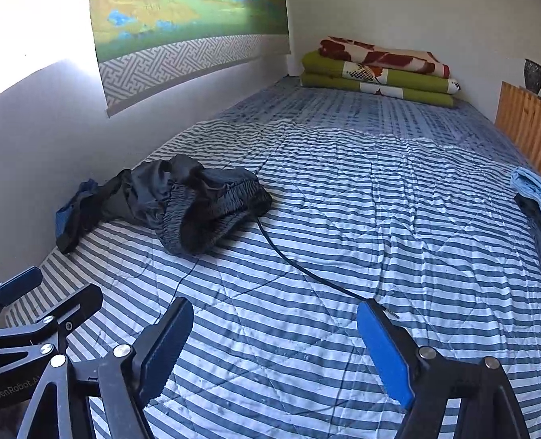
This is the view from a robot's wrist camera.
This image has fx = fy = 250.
- the spot at (355, 215) depth (centimetres): 39
- depth reading for the striped quilt @ (273, 389) (centimetres): 21
- blue cloth position in the image: (64, 217)
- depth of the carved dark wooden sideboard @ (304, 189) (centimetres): no carved dark wooden sideboard visible
- depth reading for the spot at (337, 395) (centimetres): 20
